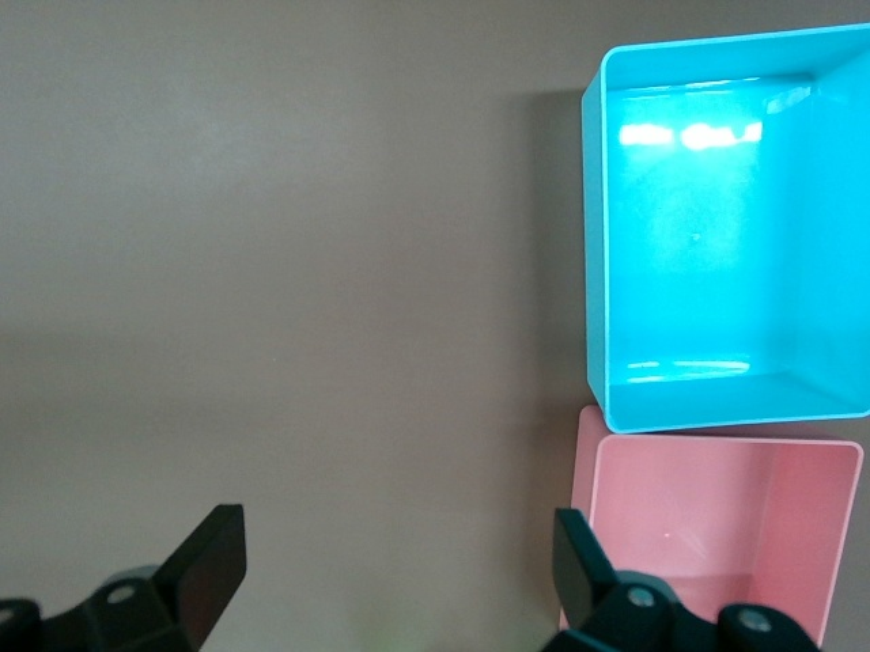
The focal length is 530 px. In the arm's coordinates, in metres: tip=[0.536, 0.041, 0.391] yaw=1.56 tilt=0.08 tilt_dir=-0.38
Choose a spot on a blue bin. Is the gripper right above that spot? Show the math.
Blue bin: pixel (707, 231)
Going straight down, the gripper lands at: (433, 326)
Gap right in the picture: about 0.255 m
Gap up in the picture: about 0.086 m
Picture right, in the arm's axes = (cos(yaw), sin(yaw)) = (cos(1.56), sin(1.56)) = (0.011, 1.000)
Picture up, in the arm's axes = (-sin(yaw), cos(yaw)) = (-1.000, 0.011)
Move = gap right * picture right + gap up * picture up = 0.255 * (0.011, 1.000) + 0.086 * (-1.000, 0.011) = (-0.083, 0.256) m
Goal = tip + move = (0.536, 0.041) + (-0.083, 0.256) = (0.453, 0.297) m
Length of the move = sqrt((-0.083)^2 + 0.256^2) = 0.269 m
Lined up (within 0.02 m)? 0.269 >= 0.02, so no
